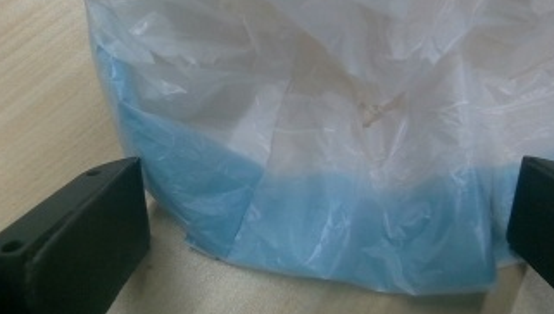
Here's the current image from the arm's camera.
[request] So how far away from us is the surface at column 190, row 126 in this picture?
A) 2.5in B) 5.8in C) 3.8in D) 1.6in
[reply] C) 3.8in
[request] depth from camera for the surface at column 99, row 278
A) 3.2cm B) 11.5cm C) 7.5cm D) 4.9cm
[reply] C) 7.5cm
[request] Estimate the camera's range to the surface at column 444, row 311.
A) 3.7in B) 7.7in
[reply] A) 3.7in
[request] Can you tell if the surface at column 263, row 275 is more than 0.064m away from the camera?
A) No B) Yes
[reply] B) Yes
